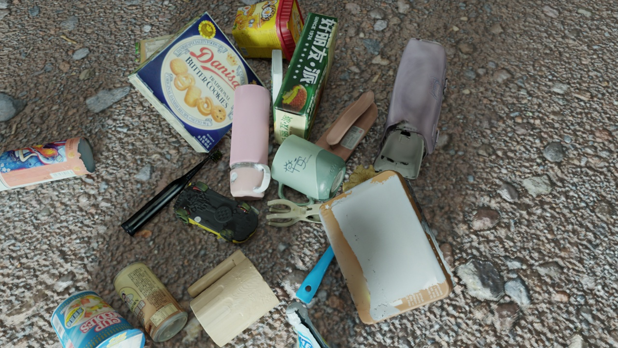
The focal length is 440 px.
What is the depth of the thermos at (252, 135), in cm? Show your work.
Opposite edges: (249, 84), (249, 199)
Actual size across the line of sight ≈ 20.0 cm
Size in pixels = 199 − 84 = 115 px
Distance = focal length × actual size / size in pixels = 440 × 20.0 / 115 = 76.5 cm
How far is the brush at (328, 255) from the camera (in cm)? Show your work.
Opposite edges: (370, 165), (300, 300)
Actual size across the line of sight ≈ 24.5 cm
Size in pixels = √((370 − 300)² + (300 − 165)²) = 152 px
Distance = focal length × actual size / size in pixels = 440 × 24.5 / 152 = 70.9 cm
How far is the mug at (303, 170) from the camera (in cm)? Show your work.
Opposite edges: (273, 159), (338, 189)
Actual size across the line of sight ≈ 12.2 cm
Size in pixels = √((338 − 273)² + (189 − 159)²) = 72 px
Distance = focal length × actual size / size in pixels = 440 × 12.2 / 72 = 74.6 cm
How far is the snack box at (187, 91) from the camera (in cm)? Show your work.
Opposite edges: (157, 49), (230, 129)
Actual size across the line of sight ≈ 19.6 cm
Size in pixels = √((230 − 157)² + (129 − 49)²) = 108 px
Distance = focal length × actual size / size in pixels = 440 × 19.6 / 108 = 79.9 cm
